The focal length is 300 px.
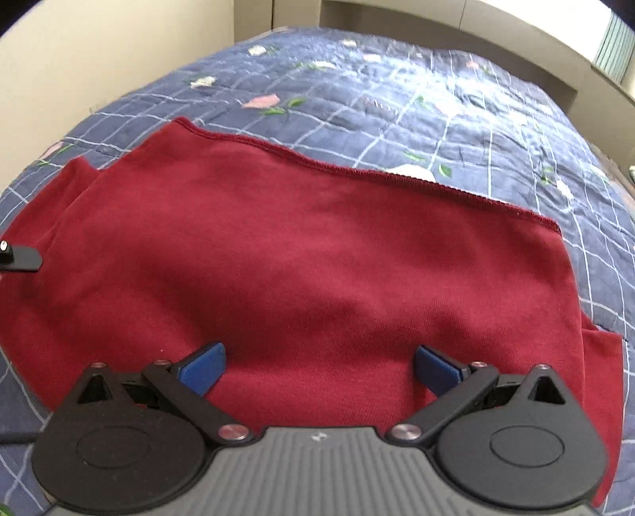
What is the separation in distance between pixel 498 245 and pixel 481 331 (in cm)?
7.6

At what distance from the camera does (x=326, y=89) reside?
367mm

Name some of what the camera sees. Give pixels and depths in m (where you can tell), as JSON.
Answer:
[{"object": "dark red garment", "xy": [310, 270], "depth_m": 0.167}, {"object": "dark headboard ledge", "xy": [456, 28]}, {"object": "cream wall", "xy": [99, 55]}]

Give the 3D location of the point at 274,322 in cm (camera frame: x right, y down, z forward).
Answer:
(-2.3, 2.4, 14.7)

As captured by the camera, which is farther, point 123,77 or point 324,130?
point 123,77

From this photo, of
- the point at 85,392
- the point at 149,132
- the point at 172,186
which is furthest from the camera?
the point at 149,132

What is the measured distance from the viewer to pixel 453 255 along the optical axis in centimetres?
18.2

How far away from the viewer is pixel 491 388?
7.6cm

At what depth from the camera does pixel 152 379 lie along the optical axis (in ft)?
0.244

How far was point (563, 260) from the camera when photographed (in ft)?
0.524

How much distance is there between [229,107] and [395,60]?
49.9cm

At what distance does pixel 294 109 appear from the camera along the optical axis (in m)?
0.319

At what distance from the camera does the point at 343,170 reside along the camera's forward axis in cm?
22.0

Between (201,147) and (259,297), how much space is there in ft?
0.535

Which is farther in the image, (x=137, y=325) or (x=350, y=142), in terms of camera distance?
(x=350, y=142)

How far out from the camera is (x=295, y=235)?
18.7 centimetres

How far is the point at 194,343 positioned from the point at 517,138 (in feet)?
1.621

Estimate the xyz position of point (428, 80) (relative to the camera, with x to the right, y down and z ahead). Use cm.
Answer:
(22.4, -40.7, 48.6)
